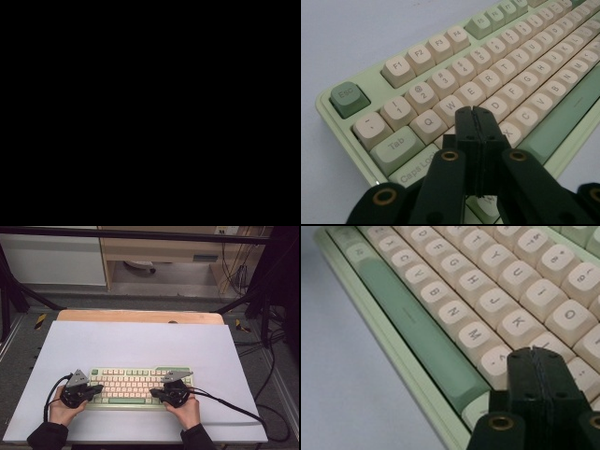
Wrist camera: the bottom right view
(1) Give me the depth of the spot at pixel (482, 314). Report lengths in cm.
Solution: 15.3 centimetres.
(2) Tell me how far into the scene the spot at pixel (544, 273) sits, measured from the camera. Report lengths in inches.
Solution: 5.9 inches.
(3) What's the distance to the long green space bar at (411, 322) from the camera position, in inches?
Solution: 6.3 inches.
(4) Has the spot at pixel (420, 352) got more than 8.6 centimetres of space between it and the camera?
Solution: Yes.
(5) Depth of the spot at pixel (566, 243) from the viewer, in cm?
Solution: 15.7 centimetres.
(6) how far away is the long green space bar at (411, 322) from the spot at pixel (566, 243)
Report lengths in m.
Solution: 0.091 metres.
